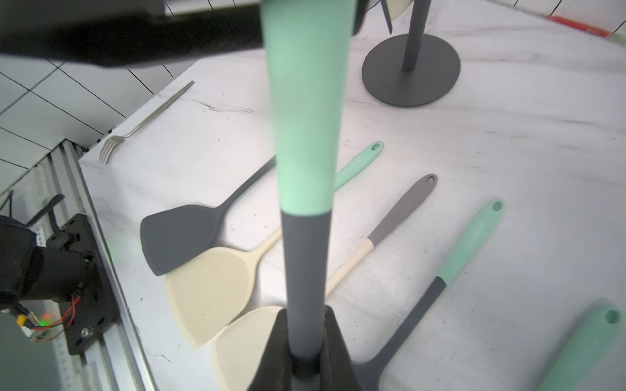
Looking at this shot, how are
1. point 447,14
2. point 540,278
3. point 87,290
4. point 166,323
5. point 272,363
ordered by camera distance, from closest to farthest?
point 272,363 → point 540,278 → point 166,323 → point 87,290 → point 447,14

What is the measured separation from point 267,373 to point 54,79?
24.50 inches

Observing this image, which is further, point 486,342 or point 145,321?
point 145,321

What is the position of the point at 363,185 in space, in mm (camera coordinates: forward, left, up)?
(293, -80, 13)

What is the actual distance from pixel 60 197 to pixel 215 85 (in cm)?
31.9

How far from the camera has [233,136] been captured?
374 mm

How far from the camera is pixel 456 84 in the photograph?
0.317 meters

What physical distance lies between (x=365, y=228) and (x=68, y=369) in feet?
1.400

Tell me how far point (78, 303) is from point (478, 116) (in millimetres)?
607

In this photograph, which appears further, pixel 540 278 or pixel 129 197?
pixel 129 197

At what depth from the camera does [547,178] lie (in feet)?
0.817

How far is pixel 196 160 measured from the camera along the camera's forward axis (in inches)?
14.67

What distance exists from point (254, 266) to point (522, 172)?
1.116 feet

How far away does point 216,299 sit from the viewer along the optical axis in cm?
26.0

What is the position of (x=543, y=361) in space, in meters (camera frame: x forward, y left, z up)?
(0.198, -0.217, -0.140)

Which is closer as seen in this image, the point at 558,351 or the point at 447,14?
the point at 558,351

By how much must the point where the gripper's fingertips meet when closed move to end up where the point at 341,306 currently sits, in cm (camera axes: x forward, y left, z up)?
(15.3, -4.2, -6.7)

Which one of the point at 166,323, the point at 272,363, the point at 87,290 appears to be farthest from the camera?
the point at 87,290

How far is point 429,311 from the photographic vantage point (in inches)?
9.02

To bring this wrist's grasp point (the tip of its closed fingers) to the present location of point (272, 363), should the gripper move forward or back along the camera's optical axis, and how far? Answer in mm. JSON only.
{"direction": "back", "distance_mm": 30}

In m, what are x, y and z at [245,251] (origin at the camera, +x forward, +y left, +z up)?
(0.297, 0.080, -0.070)

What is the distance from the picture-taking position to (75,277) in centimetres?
30.8

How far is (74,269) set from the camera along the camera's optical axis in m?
0.308

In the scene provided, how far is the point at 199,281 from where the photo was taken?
26.7cm

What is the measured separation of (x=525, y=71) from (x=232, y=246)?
18.22 inches

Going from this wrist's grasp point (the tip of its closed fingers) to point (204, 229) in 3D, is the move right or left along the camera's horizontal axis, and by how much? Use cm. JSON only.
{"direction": "left", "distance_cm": 14.0}

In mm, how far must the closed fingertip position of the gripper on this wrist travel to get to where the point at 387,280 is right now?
183
